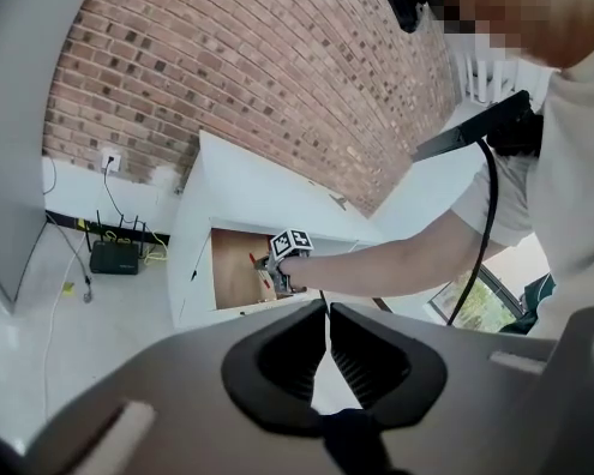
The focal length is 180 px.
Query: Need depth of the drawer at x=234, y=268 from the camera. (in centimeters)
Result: Looks like 64.1 cm.
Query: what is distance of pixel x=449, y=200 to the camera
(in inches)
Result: Somewhere near 57.1 in.
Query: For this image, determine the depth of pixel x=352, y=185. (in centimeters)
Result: I'd say 151.3 cm.
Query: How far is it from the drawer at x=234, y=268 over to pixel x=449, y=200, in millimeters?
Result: I get 2022 mm.
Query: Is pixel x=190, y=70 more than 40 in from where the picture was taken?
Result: No.
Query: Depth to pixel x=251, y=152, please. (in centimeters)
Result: Pixel x=251, y=152 sits about 90.0 cm away.
